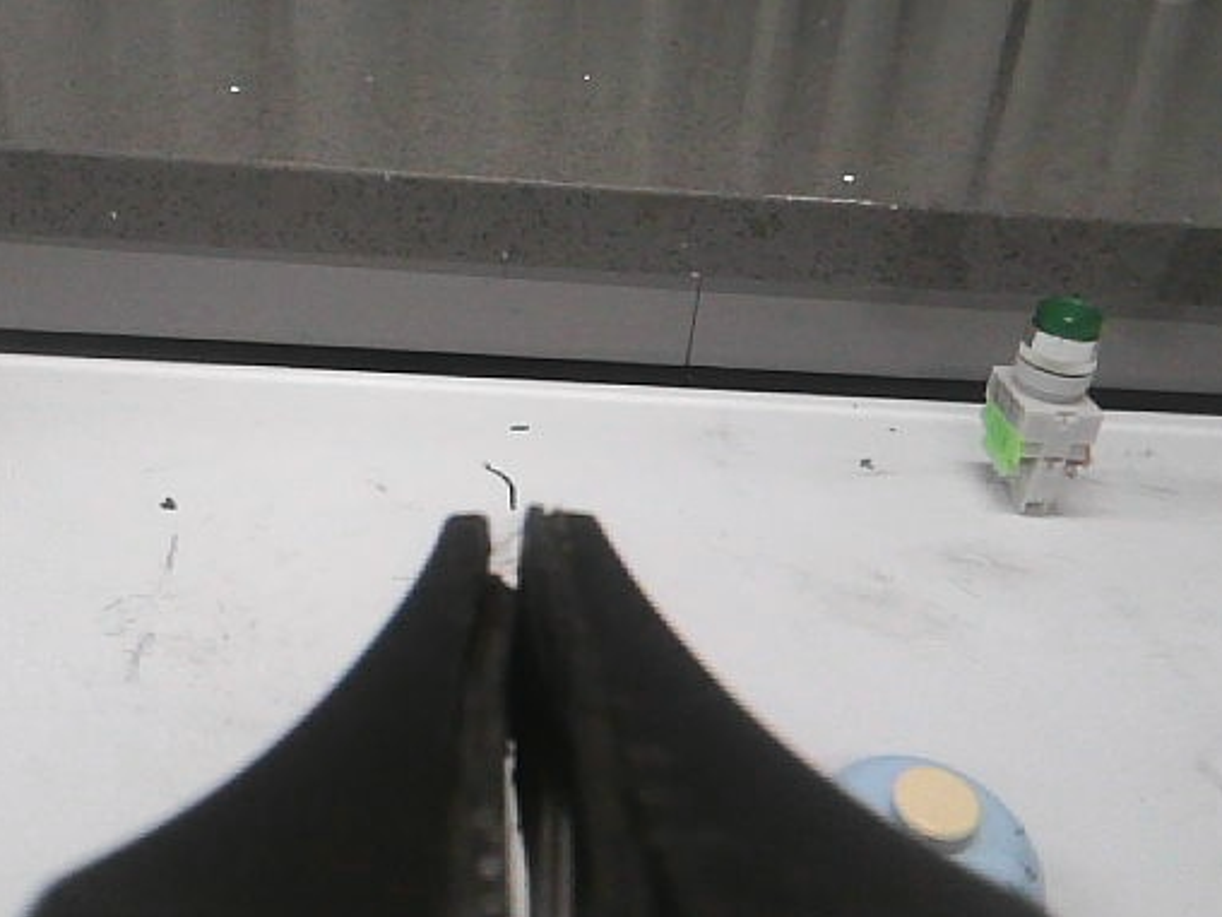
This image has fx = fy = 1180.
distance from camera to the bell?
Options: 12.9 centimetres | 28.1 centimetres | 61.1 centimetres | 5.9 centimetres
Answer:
28.1 centimetres
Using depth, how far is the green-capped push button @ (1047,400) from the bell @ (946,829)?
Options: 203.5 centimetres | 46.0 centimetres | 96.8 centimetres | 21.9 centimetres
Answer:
21.9 centimetres
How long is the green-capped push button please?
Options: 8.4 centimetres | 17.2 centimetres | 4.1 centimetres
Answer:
8.4 centimetres
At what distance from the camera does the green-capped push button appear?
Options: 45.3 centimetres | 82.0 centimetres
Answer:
45.3 centimetres
